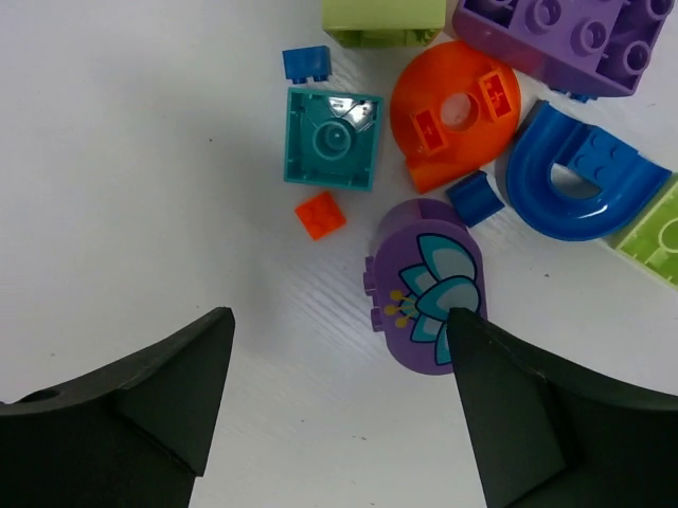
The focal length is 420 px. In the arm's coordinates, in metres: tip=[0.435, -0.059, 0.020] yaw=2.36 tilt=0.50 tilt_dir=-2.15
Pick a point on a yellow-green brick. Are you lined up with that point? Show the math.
Yellow-green brick: pixel (358, 23)
Going straight down, the gripper lands at: (349, 277)
Offset right in the picture ≈ 0.007 m
Offset up in the picture ≈ 0.092 m
Picture right, in the arm's axes = (cos(yaw), sin(yaw)) = (cos(2.36), sin(2.36)) = (-0.710, 0.704)
Picture up, in the arm's axes = (-sin(yaw), cos(yaw)) = (-0.704, -0.710)
Move = offset right × picture right + offset up × picture up = 0.007 × (-0.710, 0.704) + 0.092 × (-0.704, -0.710) = (-0.070, -0.060) m
Goal = tip + move = (0.435, -0.059) + (-0.070, -0.060) = (0.365, -0.119) m
Distance to move = √((-0.070)² + (-0.060)²) = 0.092 m
Lined up (within 0.02 m)? 0.092 ≥ 0.02, so no
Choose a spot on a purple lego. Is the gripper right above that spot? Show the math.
Purple lego: pixel (425, 267)
Going straight down, the gripper lands at: (349, 277)
Offset right in the picture ≈ 0.030 m
Offset up in the picture ≈ 0.018 m
Picture right, in the arm's axes = (cos(yaw), sin(yaw)) = (cos(2.36), sin(2.36)) = (-0.710, 0.704)
Picture up, in the arm's axes = (-sin(yaw), cos(yaw)) = (-0.704, -0.710)
Move = offset right × picture right + offset up × picture up = 0.030 × (-0.710, 0.704) + 0.018 × (-0.704, -0.710) = (-0.034, 0.008) m
Goal = tip + move = (0.435, -0.059) + (-0.034, 0.008) = (0.401, -0.051) m
Distance to move = √((-0.034)² + 0.008²) = 0.035 m
Lined up (within 0.02 m)? 0.035 ≥ 0.02, so no
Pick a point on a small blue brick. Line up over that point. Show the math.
Small blue brick: pixel (307, 62)
Going straight down, the gripper lands at: (349, 277)
Offset right in the picture ≈ -0.014 m
Offset up in the picture ≈ 0.086 m
Picture right, in the arm's axes = (cos(yaw), sin(yaw)) = (cos(2.36), sin(2.36)) = (-0.710, 0.704)
Picture up, in the arm's axes = (-sin(yaw), cos(yaw)) = (-0.704, -0.710)
Move = offset right × picture right + offset up × picture up = -0.014 × (-0.710, 0.704) + 0.086 × (-0.704, -0.710) = (-0.051, -0.071) m
Goal = tip + move = (0.435, -0.059) + (-0.051, -0.071) = (0.384, -0.130) m
Distance to move = √((-0.051)² + (-0.071)²) = 0.087 m
Lined up to begin with (within 0.02 m)? 0.087 ≥ 0.02, so no
